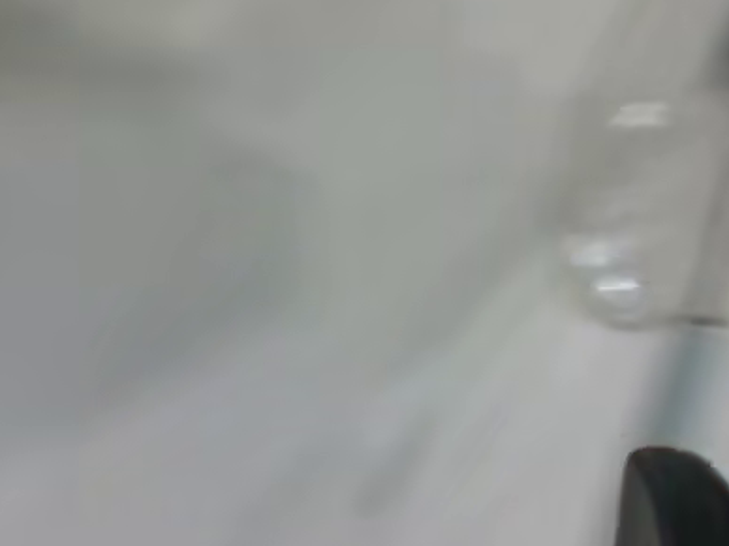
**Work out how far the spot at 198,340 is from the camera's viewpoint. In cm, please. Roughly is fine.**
16 centimetres, roughly.

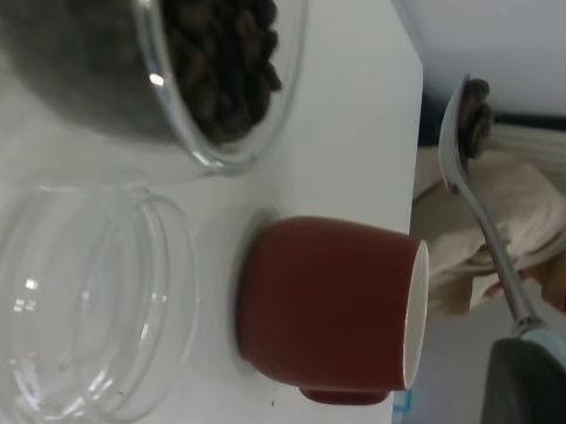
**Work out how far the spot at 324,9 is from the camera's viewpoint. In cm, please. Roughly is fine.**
49 centimetres, roughly.

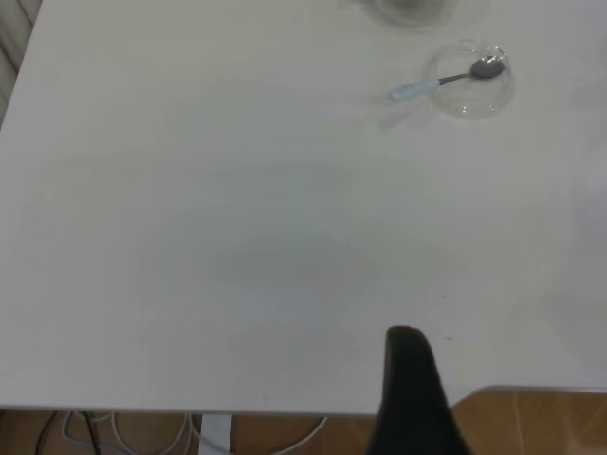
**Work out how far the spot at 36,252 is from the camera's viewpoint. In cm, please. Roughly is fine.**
50 centimetres, roughly.

